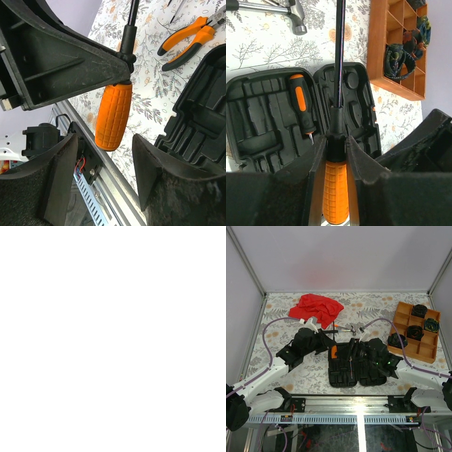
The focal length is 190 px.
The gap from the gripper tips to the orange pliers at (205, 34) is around 0.23 metres.
